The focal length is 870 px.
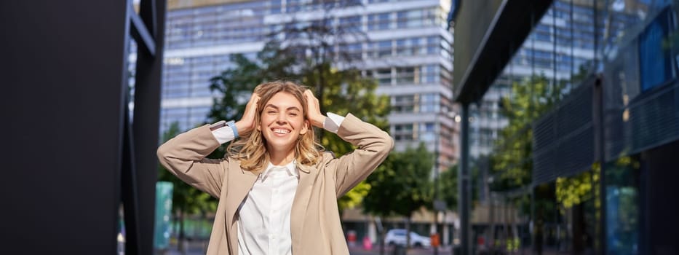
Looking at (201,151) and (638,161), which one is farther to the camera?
(638,161)

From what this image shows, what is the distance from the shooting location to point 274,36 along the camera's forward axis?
24.1 m

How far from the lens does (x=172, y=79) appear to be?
99.1ft

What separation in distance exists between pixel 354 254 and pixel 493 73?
66.1 feet

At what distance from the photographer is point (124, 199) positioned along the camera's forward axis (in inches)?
262

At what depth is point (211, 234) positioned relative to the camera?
2.38 metres

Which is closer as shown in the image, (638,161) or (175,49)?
(638,161)

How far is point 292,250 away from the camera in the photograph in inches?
89.9

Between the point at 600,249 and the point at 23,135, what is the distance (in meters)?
5.42

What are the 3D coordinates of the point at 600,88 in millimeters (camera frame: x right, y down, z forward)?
(2434, -364, 8109)

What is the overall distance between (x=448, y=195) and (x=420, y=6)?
23.0 feet

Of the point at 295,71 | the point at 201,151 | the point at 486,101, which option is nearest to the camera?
the point at 201,151

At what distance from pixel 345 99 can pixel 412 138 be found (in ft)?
31.4

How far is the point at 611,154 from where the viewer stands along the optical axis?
7.72m

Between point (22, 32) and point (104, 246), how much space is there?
4.37ft

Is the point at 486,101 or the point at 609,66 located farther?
the point at 486,101

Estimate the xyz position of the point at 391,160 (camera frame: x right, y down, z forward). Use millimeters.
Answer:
(1800, 1154, 30234)

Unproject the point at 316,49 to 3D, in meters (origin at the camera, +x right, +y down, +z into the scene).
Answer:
(-0.61, -2.12, 23.53)

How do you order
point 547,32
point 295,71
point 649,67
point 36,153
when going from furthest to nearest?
point 295,71
point 547,32
point 649,67
point 36,153

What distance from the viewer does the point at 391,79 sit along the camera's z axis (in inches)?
1220

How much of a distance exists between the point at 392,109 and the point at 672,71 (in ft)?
78.2

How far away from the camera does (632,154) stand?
7.13m

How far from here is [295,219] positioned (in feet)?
7.54
